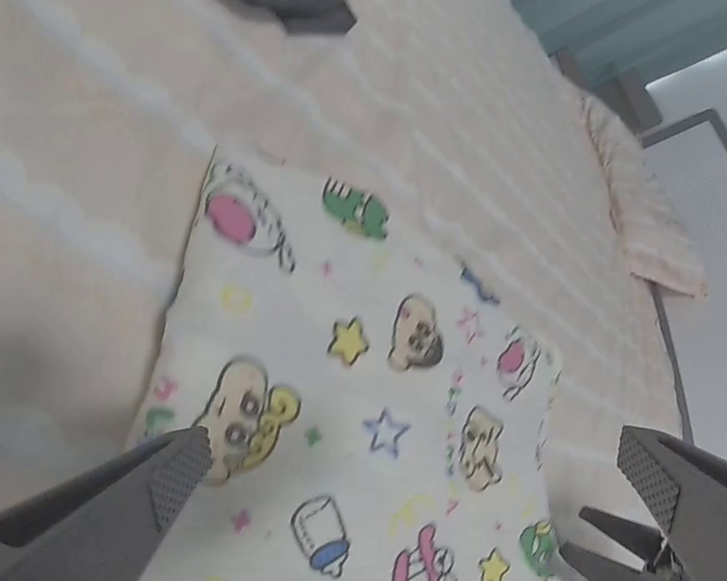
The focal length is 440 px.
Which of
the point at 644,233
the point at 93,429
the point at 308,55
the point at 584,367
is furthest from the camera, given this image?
the point at 644,233

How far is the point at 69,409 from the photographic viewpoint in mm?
139

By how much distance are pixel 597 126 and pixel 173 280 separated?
1342 millimetres

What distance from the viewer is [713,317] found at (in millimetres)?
1043

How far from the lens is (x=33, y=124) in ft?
0.48

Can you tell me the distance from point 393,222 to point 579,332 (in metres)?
0.41

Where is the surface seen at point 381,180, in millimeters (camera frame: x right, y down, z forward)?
(12, -79, 309)

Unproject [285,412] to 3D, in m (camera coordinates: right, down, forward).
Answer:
(-0.031, 0.048, 0.170)

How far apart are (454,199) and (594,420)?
34.6 centimetres

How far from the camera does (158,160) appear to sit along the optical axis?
18.8 cm

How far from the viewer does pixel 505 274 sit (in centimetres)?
42.3

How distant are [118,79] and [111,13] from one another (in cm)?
4.2

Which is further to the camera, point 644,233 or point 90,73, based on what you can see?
point 644,233

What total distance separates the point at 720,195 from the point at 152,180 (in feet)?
5.22

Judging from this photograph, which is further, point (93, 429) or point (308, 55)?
point (308, 55)

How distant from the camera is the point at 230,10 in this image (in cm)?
24.1

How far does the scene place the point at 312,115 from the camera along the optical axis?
27.6 centimetres

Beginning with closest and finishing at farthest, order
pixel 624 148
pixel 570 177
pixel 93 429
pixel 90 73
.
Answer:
pixel 93 429, pixel 90 73, pixel 570 177, pixel 624 148

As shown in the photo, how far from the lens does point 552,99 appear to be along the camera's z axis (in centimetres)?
93.7

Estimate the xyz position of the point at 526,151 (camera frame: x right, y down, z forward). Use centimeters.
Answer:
(25.0, -20.9, 61.6)

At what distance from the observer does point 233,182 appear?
194 millimetres

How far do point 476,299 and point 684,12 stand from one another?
1.78 m

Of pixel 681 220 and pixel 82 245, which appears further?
pixel 681 220
